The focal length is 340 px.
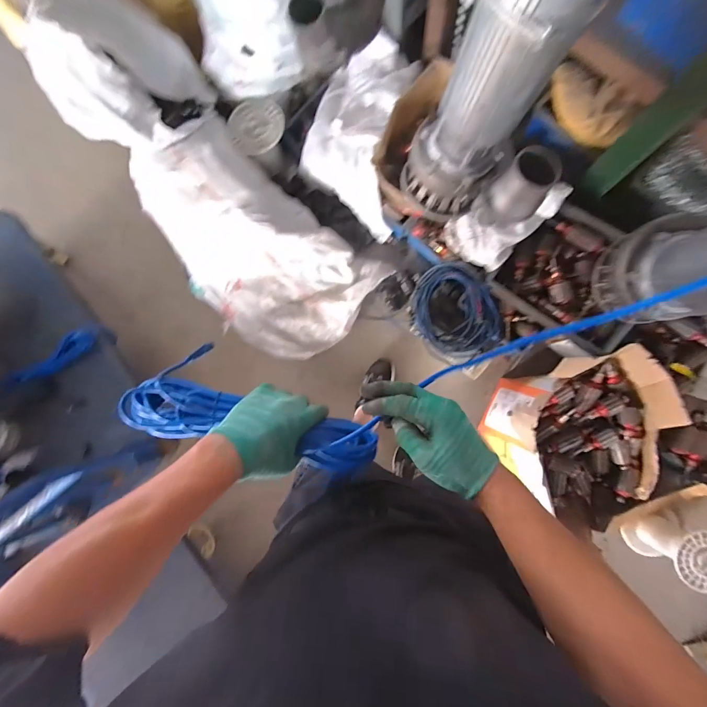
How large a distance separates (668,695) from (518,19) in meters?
0.616

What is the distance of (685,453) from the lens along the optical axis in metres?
1.106

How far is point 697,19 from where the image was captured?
66.8 centimetres

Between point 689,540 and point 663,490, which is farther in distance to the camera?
point 663,490

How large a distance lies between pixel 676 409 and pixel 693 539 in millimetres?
453

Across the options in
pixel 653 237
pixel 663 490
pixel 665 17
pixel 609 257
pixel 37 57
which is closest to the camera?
pixel 653 237

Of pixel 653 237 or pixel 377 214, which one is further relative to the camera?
pixel 377 214

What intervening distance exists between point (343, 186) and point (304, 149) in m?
0.205

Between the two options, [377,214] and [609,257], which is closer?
[609,257]

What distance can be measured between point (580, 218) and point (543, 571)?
1033mm

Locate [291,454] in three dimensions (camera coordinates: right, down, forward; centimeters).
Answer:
(-7.8, 12.7, 43.1)

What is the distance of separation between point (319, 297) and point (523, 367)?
33.40 inches

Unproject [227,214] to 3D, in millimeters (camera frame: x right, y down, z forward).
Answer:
(-443, -491, 1213)

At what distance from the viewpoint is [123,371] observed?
4.412 feet

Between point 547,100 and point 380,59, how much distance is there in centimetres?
57.1

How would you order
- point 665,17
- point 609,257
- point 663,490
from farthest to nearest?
1. point 663,490
2. point 665,17
3. point 609,257

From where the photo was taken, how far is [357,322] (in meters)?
1.383

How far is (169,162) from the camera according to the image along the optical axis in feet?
3.905

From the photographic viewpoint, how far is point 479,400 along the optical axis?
1312mm

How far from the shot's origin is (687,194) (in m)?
0.988

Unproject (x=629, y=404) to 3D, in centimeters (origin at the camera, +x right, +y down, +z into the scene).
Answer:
(88.2, 16.3, 110.0)

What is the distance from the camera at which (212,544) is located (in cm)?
138.7

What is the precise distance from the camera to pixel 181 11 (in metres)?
1.221
